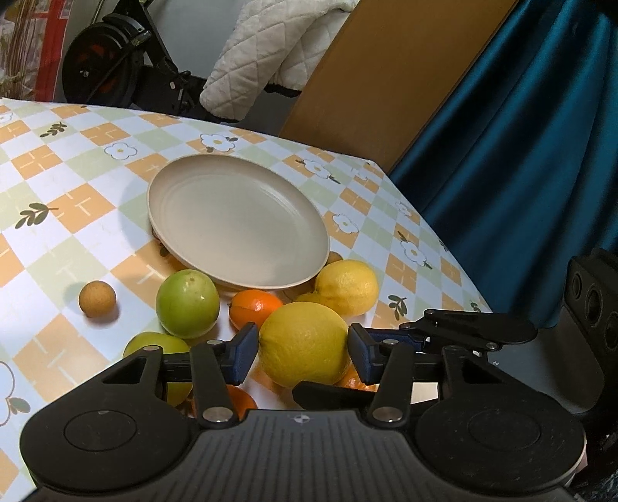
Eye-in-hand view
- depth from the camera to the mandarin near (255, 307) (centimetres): 20.8
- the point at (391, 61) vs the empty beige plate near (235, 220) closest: empty beige plate near (235, 220)
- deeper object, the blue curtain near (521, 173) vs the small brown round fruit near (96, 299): blue curtain
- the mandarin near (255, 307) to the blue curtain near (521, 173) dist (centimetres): 65.9
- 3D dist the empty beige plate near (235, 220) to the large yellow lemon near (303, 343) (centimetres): 18.5
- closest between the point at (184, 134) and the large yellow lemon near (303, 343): large yellow lemon near (303, 343)
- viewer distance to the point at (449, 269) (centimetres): 49.1
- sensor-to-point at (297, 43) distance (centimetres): 65.9
